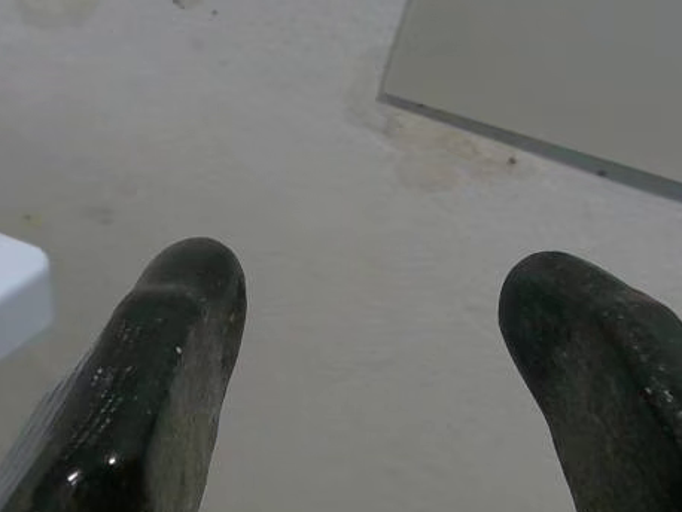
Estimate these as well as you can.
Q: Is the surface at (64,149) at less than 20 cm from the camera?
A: no
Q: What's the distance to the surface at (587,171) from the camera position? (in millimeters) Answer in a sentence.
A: The distance between the lens and the surface at (587,171) is 385 mm.
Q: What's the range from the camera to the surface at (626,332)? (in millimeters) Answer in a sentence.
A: The distance from the camera to the surface at (626,332) is 73 mm.
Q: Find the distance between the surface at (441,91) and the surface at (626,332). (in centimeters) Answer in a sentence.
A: The Euclidean distance from the surface at (441,91) to the surface at (626,332) measures 33.8 cm.
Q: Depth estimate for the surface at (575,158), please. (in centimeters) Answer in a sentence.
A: The estimated depth of the surface at (575,158) from the camera is 38.4 cm.
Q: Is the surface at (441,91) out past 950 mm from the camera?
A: no
